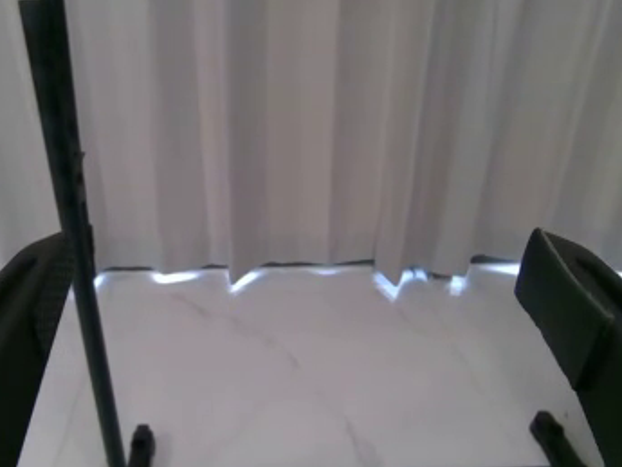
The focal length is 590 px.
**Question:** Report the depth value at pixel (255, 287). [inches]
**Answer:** 58 inches

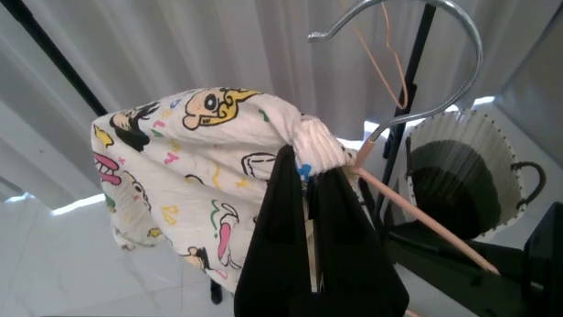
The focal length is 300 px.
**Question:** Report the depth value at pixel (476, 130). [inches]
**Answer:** 42 inches

